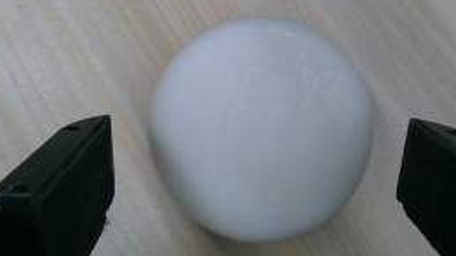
**Question:** Can you tell how far the round white soap-like ball at pixel 261,128 is from the camera? Tell me briefly.
**Answer:** Maybe 0.104 m.

**Question:** What would you say the width of the round white soap-like ball at pixel 261,128 is? Tell me briefly.
**Answer:** The round white soap-like ball at pixel 261,128: about 0.062 m.

